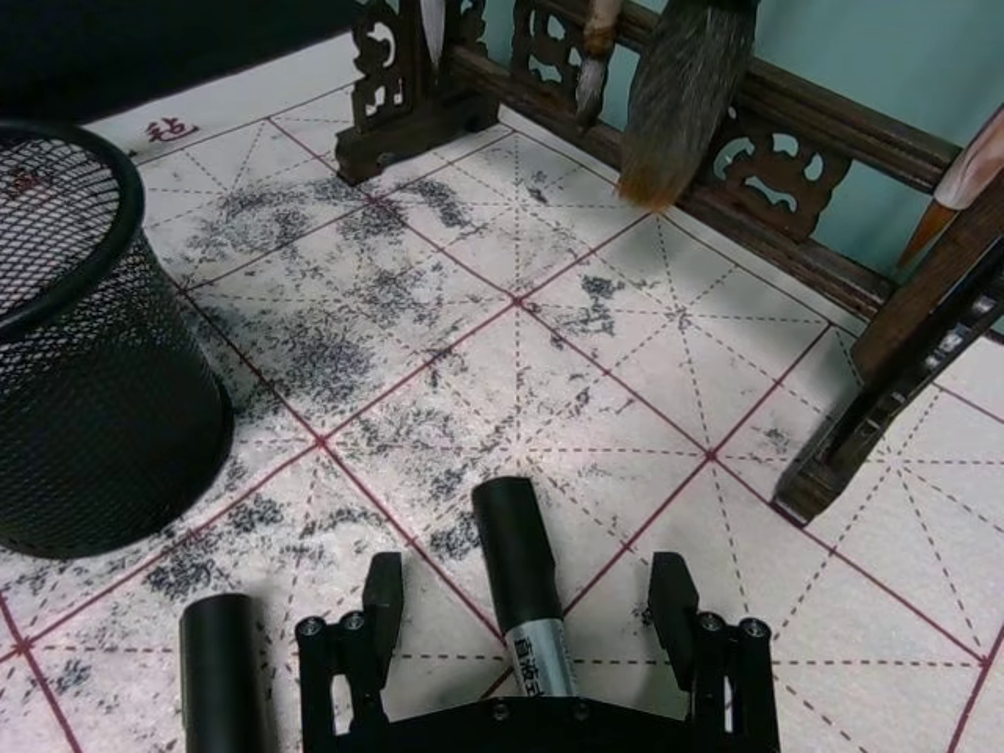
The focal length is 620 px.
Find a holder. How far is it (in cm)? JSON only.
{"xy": [94, 347], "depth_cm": 14.6}
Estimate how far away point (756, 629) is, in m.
0.133
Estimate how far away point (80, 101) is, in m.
0.346
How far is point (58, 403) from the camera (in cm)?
14.6
